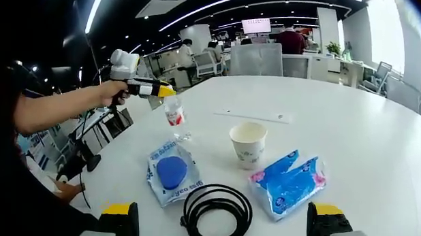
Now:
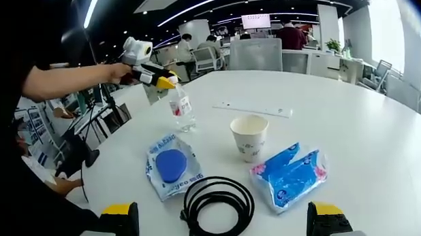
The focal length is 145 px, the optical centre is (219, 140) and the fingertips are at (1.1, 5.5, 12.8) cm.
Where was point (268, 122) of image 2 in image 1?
[266, 130]
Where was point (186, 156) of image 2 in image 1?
[187, 163]
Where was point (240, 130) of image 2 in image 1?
[239, 139]
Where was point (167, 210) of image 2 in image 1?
[167, 216]
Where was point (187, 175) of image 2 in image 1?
[187, 182]
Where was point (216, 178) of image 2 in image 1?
[216, 186]
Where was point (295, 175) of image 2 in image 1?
[293, 183]
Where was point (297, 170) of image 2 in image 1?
[296, 177]
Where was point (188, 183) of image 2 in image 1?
[188, 190]
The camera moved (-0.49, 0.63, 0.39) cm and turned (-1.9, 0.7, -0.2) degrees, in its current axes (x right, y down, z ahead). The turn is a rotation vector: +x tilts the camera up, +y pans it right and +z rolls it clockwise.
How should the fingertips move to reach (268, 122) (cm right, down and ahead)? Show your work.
Match in image 1: (266, 130)
Lens distortion: small
With the camera's turn undone = (266, 130) rotated by (1.9, -0.7, 0.2) degrees = (264, 125)
Disparity in x = 264 - 268 = -4 px, too small to triangulate
Depth by eye ~ 27.4 cm
Right of the camera ~ 9.7 cm
Down from the camera ~ -3.5 cm
From the fingertips = (right, down, depth) - fingertips = (9.7, -3.5, 27.4) - (1.1, 5.5, 12.8) = (8.6, -9.0, 14.6) cm
Between the fingers? no
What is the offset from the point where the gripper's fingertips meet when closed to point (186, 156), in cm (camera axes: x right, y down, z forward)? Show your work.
Match in image 1: (187, 163)
Lens distortion: small
With the camera's turn undone = (187, 163) rotated by (1.9, -0.7, 0.2) degrees = (185, 158)
Disparity in y = 158 - 156 = 2 px, too small to triangulate
Depth by eye ~ 35.5 cm
Right of the camera = (x - centre x) * depth / focal length = (186 - 219) * 35.5 / 145 = -8.1 cm
Down from the camera = (y - centre y) * depth / focal length = (156 - 140) * 35.5 / 145 = 3.9 cm
From the fingertips = (right, down, depth) - fingertips = (-8.1, 3.9, 35.5) - (1.1, 5.5, 12.8) = (-9.2, -1.6, 22.7) cm
Between the fingers? no
